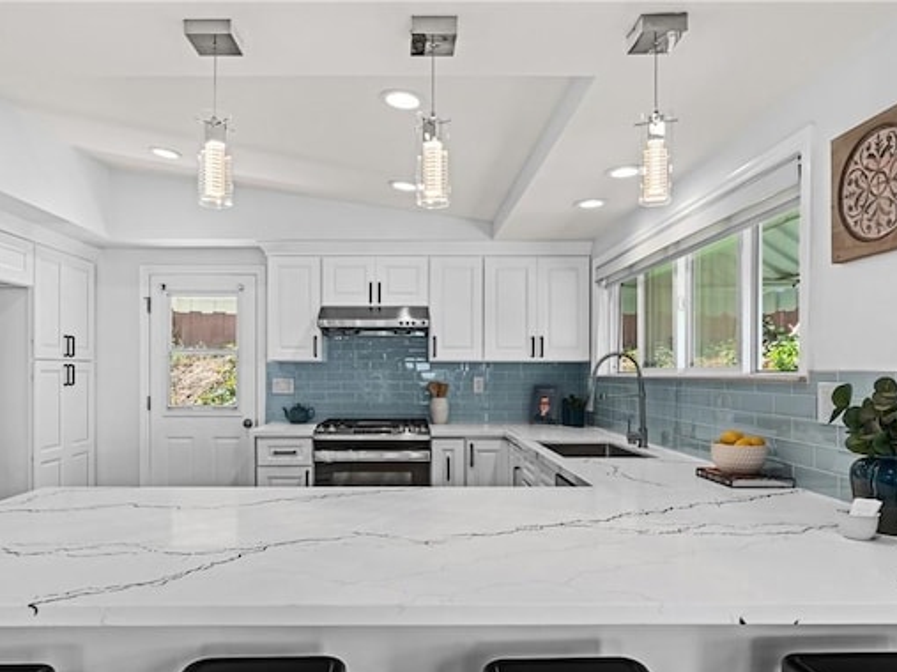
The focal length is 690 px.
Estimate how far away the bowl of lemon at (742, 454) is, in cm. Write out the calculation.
Edge pixels: (710, 450), (768, 450)
Actual span ≈ 19.6 cm
Span in pixels = 768 − 710 = 58 px
Depth = focal length × actual span / span in pixels = 690 × 19.6 / 58 = 233.2 cm
